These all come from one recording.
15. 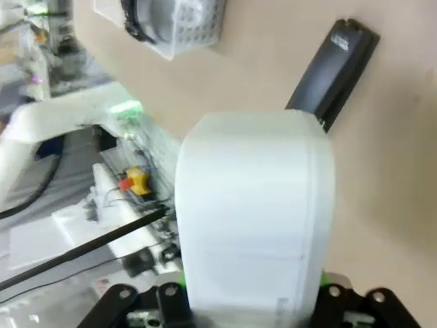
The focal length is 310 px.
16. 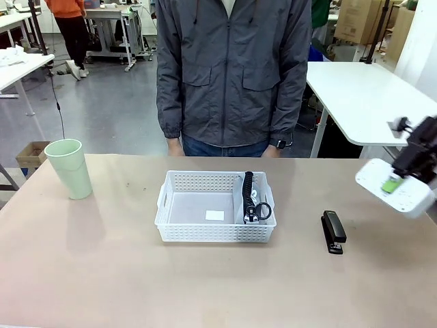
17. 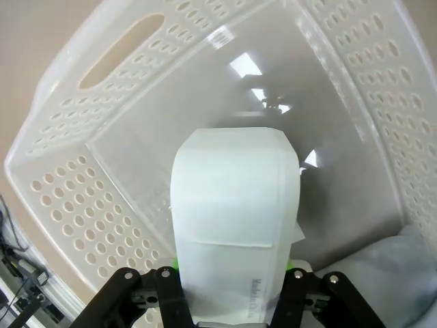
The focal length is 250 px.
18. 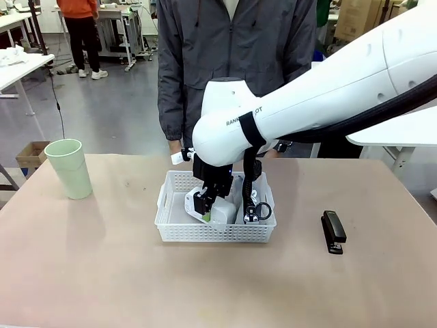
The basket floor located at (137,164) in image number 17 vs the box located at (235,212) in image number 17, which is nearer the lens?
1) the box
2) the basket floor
1
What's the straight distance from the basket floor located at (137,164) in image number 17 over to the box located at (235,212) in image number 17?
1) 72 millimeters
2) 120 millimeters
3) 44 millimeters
2
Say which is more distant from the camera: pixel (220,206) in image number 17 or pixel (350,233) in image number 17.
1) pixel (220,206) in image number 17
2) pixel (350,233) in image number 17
2
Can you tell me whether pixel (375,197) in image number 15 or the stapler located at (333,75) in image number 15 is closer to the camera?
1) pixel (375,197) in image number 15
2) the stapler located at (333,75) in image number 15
2
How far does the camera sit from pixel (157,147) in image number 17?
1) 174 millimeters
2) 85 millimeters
1
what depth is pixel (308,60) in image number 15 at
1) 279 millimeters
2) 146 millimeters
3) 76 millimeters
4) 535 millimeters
1
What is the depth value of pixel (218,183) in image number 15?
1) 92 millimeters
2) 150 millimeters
1
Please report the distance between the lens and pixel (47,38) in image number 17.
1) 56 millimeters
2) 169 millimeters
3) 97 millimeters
2
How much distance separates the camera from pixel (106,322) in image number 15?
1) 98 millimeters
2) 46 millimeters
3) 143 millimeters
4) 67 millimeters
1
